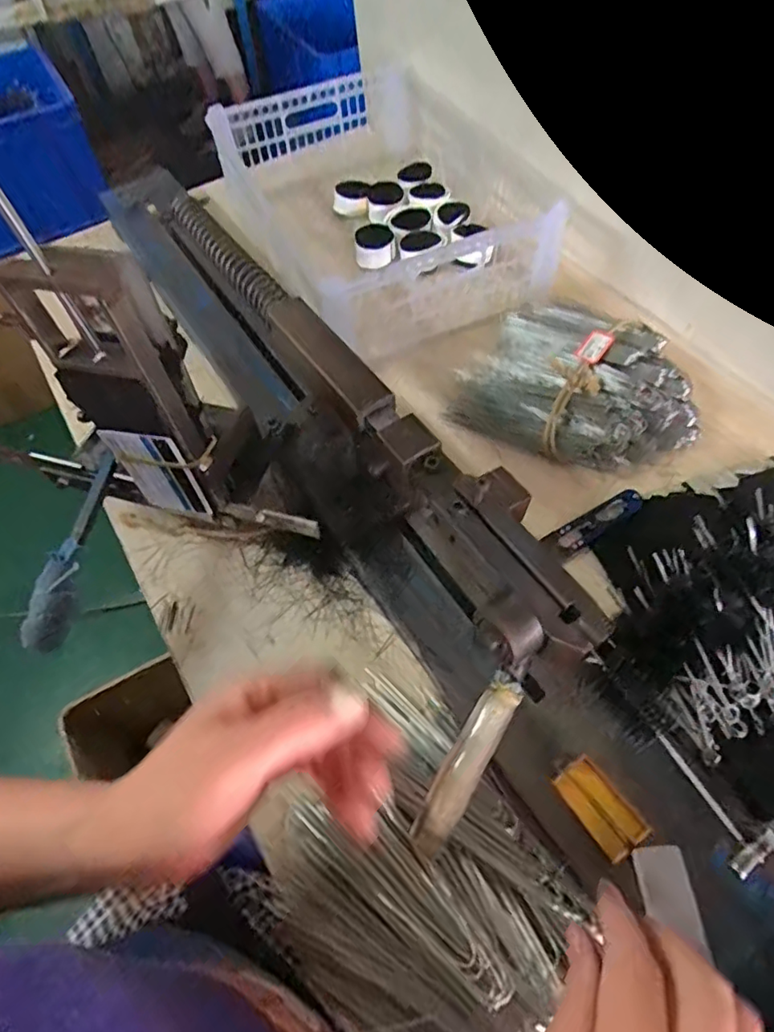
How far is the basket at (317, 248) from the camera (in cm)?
65.5
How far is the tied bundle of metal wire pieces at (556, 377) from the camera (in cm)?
53.2
